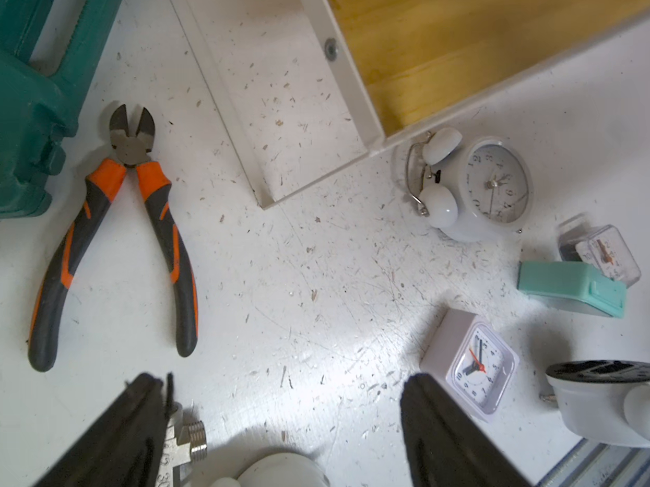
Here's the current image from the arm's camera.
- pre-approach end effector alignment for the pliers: 0.10 meters left / 0.01 meters up
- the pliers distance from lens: 0.23 meters
